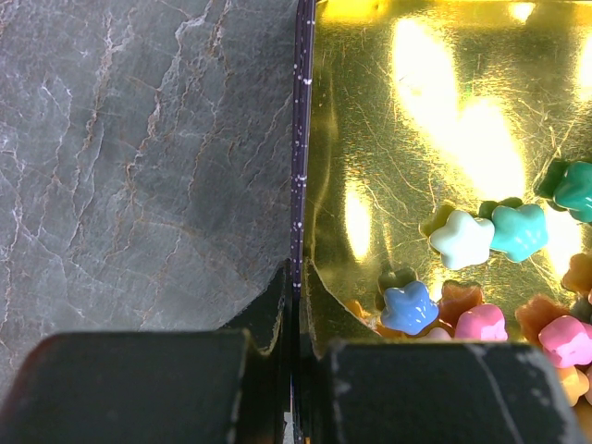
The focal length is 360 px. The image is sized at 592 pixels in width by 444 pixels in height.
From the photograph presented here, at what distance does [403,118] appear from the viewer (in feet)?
0.447

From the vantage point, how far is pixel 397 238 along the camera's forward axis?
149mm

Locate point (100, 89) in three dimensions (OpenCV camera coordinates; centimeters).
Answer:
(-7.5, -5.0, 13.5)

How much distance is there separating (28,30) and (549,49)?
187mm

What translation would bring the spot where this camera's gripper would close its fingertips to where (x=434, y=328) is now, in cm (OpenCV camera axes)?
(5.9, 2.7, 0.7)

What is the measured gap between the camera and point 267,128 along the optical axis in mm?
142

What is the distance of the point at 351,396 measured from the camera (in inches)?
1.21

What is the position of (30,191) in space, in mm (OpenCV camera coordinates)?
(-110, -13, 145)

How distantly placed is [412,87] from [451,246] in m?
0.061

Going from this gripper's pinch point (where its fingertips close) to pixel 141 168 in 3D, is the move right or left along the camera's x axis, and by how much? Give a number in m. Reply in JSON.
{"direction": "left", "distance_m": 0.062}

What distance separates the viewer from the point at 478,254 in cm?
13.8

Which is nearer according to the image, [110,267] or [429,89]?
[429,89]

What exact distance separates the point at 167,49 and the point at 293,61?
46 millimetres

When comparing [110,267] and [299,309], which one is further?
[110,267]

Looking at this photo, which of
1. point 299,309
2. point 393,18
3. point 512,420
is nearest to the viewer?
point 512,420

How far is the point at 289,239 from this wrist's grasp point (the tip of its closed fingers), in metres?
0.014

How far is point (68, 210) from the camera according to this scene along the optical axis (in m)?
0.148

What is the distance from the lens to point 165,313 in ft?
0.540

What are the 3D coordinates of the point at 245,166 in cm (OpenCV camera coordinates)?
(-2.2, -2.3, 14.6)

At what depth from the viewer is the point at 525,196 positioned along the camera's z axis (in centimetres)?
14.4

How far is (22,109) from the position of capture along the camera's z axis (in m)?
0.136

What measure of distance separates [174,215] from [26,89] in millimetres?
70

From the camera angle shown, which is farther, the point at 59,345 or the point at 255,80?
the point at 255,80

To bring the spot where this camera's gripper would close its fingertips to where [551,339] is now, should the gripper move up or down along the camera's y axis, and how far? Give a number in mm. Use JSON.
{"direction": "down", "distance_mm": 32}

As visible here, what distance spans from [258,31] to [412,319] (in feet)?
0.412

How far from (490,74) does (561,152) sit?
43 millimetres

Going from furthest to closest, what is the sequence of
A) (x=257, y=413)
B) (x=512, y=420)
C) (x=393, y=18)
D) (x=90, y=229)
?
(x=90, y=229)
(x=393, y=18)
(x=257, y=413)
(x=512, y=420)
